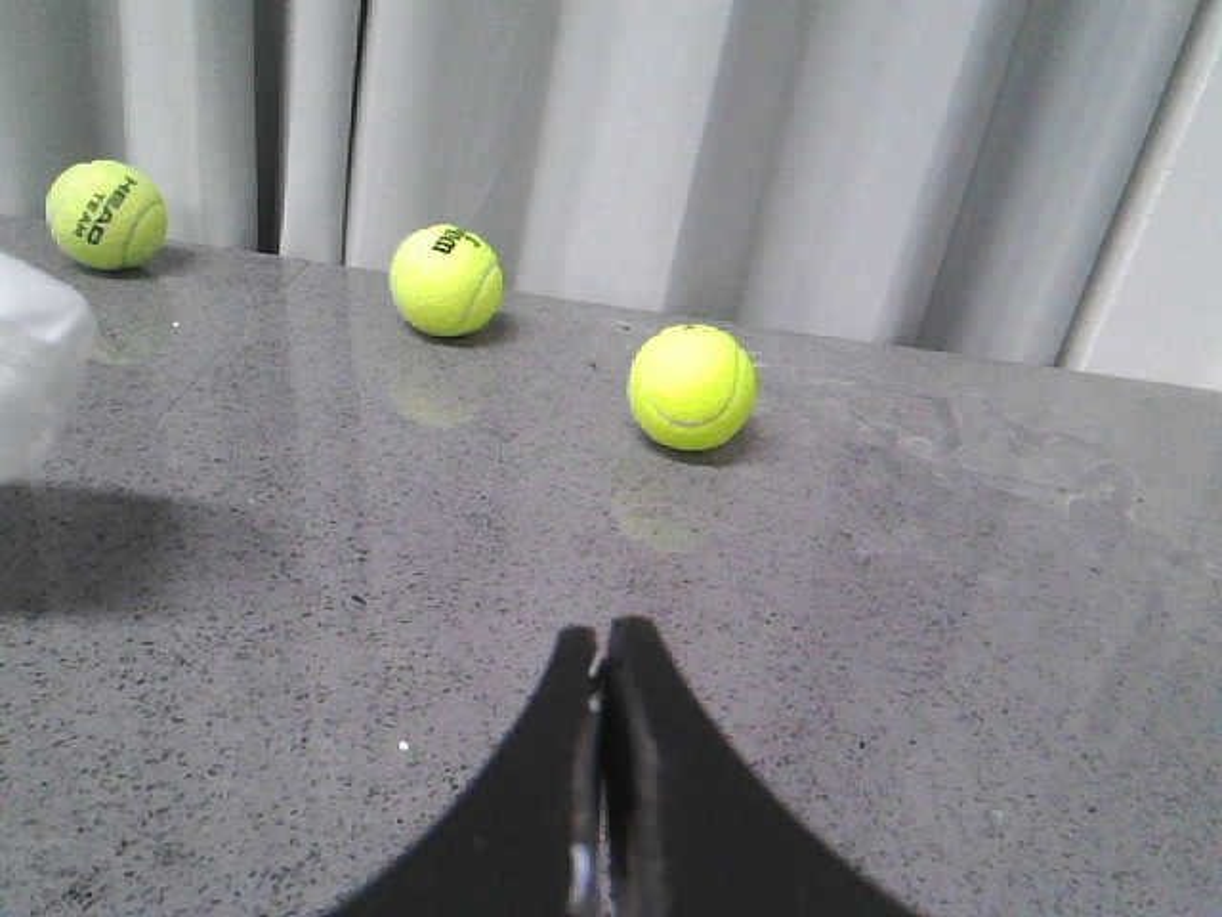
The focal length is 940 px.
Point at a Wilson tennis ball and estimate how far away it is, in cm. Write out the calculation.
Pixel: (107, 218)
Endpoints: (106, 161), (106, 268)
Size in pixels = 268 − 161 = 107 px
Actual size ≈ 6.4 cm
Distance from the camera = focal length × actual size ÷ size in pixels = 940 × 6.4 ÷ 107 = 56.2 cm
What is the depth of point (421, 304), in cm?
55.9
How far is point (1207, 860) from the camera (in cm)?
30.6
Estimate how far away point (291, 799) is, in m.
0.28
